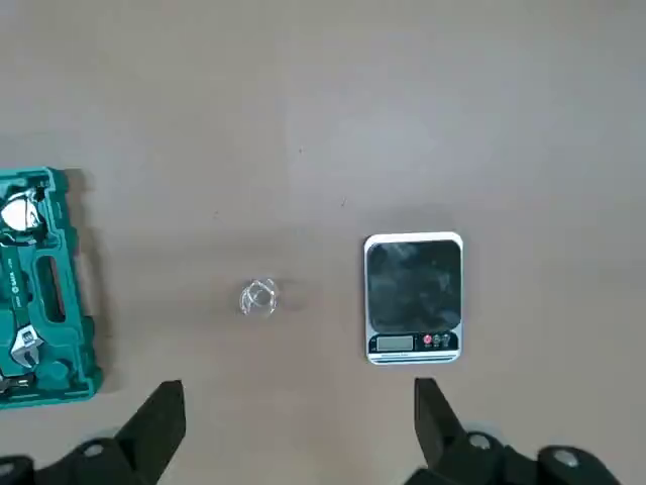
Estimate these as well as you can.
- Is the scale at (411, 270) positioned to the left or right of the gripper in this frame? Answer in a sentence.
- For the scale, it's right.
- How far is the scale beyond where the jaws currently end, along the gripper axis? Answer in a sentence.
- That'd be 416mm.
